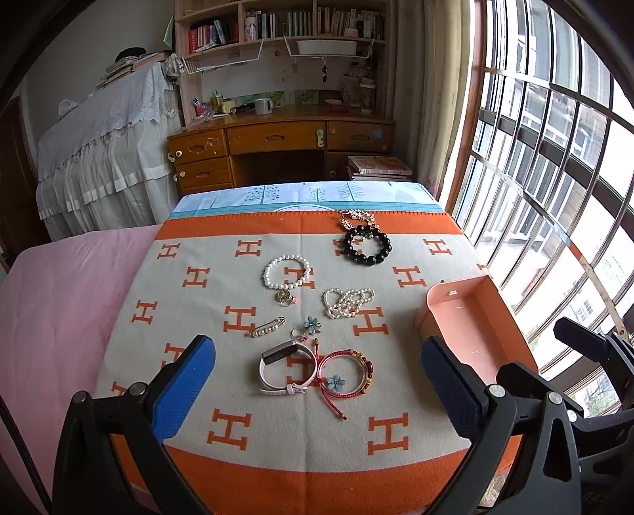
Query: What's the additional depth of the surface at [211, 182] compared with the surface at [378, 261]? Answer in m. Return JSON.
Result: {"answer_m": 0.812}
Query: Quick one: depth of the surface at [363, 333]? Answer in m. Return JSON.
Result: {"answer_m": 0.300}
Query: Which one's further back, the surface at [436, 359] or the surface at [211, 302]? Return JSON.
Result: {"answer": "surface at [211, 302]"}
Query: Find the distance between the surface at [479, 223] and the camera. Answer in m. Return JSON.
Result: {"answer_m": 0.847}
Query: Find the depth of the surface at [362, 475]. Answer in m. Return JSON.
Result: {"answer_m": 0.176}
